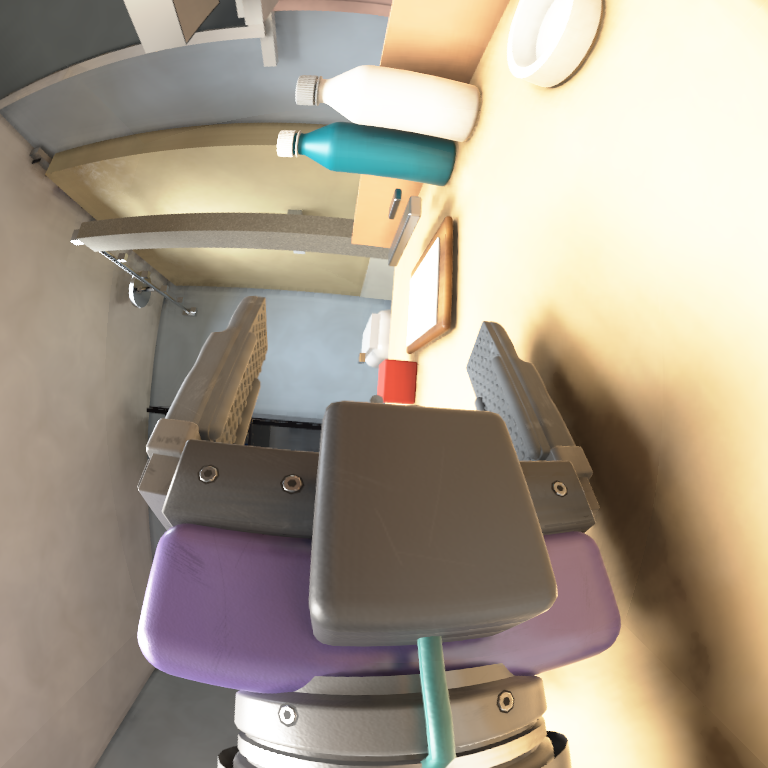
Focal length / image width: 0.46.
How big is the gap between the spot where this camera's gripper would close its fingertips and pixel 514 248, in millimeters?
105

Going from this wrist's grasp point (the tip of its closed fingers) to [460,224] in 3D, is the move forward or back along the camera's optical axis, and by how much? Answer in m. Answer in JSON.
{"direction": "forward", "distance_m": 0.132}

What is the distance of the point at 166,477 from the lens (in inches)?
2.84

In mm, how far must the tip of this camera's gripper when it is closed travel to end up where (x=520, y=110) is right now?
179

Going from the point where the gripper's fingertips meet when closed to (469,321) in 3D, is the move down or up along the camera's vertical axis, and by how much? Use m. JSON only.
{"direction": "up", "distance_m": 0.024}

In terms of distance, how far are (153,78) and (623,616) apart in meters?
1.61

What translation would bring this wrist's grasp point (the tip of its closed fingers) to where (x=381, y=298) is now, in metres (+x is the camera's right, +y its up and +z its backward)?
(-0.016, 0.697, -2.775)

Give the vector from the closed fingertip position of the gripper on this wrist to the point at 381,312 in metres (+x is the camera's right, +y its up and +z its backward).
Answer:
(-0.004, 0.226, -1.061)

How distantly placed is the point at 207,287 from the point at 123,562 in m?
2.45

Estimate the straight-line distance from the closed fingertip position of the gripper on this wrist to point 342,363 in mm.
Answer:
2792

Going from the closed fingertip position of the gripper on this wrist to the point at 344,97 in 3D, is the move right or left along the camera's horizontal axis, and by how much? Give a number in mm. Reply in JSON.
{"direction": "left", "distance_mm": 28}

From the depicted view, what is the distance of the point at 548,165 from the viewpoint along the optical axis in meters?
0.15

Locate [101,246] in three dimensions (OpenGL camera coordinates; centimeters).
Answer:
(-126.7, 61.7, -115.4)

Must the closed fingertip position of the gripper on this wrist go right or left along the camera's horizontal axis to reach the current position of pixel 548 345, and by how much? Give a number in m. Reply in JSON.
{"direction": "right", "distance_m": 0.081}

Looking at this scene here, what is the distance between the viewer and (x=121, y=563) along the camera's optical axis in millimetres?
2015

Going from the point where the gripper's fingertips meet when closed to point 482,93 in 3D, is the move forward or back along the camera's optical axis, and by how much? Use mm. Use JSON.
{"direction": "forward", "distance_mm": 71}

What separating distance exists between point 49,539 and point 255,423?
1.56 metres

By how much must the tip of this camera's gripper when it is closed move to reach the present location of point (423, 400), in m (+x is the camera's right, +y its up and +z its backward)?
(0.047, -0.040, -0.221)

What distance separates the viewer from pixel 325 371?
290.0 centimetres

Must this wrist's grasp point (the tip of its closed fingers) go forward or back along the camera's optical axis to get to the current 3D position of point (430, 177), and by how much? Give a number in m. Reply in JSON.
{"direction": "forward", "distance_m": 0.162}
